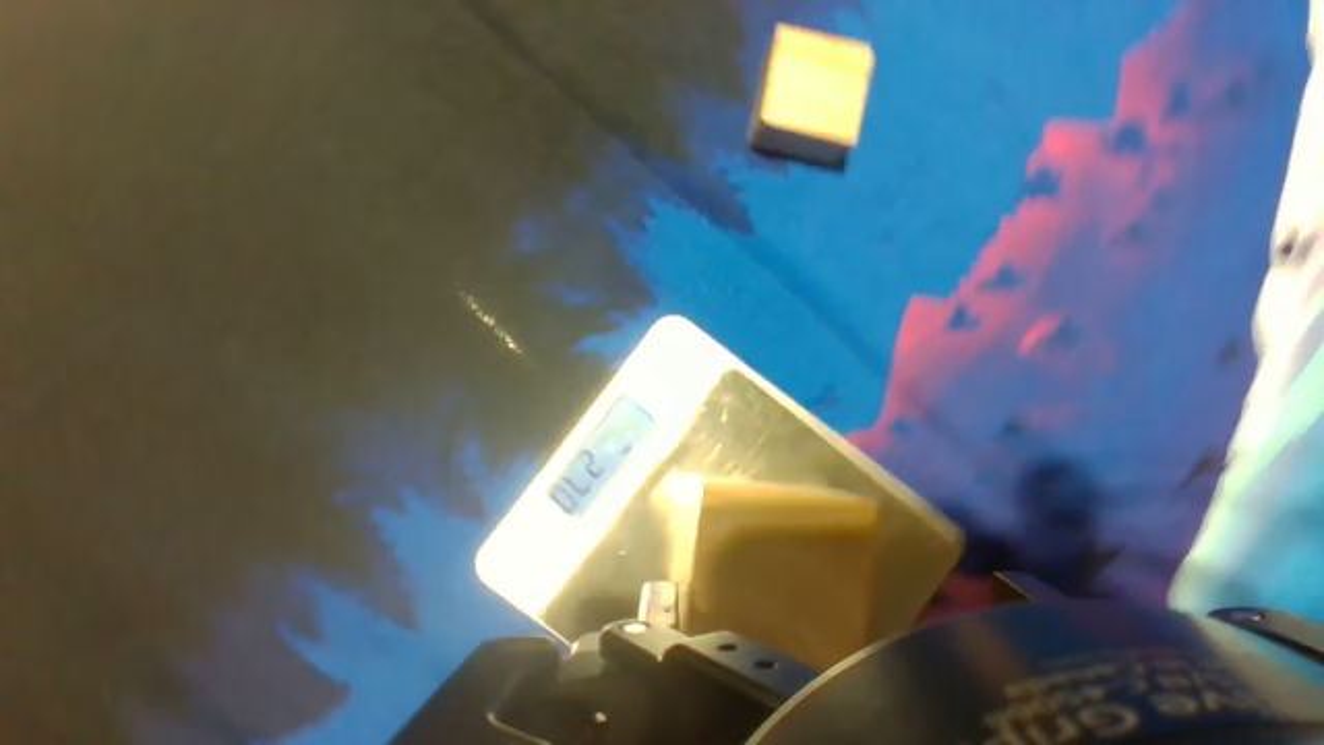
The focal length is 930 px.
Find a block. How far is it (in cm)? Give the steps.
Position in the image: (807, 123)
Edges: (761, 86), (862, 109)
Span in pixels = √((862 − 761)² + (109 − 86)²) = 104 px
Physical span ≈ 3.2 cm
Distance from the camera = focal length × physical span ÷ span in pixels = 930 × 3.2 ÷ 104 = 28.6 cm
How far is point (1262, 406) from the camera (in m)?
0.33
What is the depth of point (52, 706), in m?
0.29
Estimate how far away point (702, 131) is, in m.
0.31
